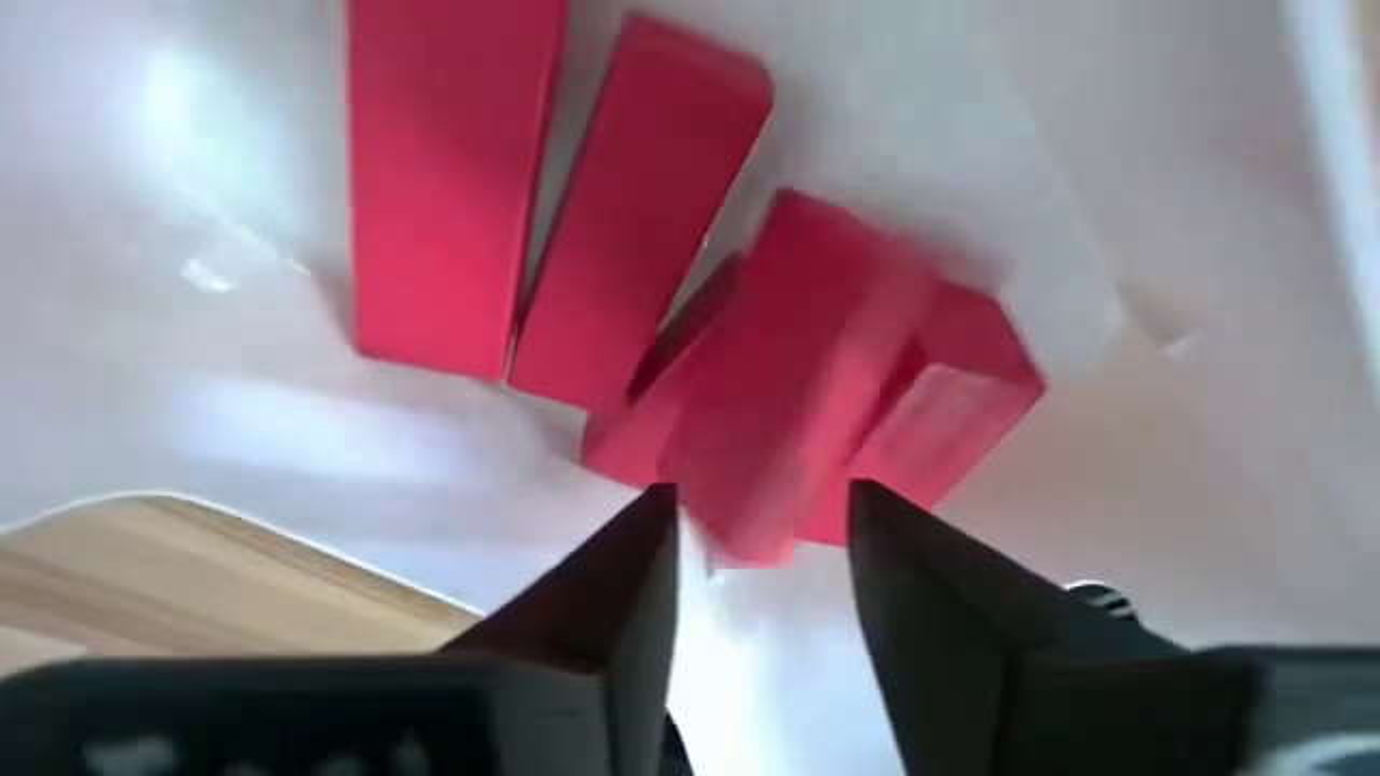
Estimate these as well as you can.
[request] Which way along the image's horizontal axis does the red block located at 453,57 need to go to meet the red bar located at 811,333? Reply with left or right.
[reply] Right.
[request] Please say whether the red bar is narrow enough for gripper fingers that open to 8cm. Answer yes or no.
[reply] Yes.
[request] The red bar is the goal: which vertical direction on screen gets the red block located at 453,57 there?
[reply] Down.
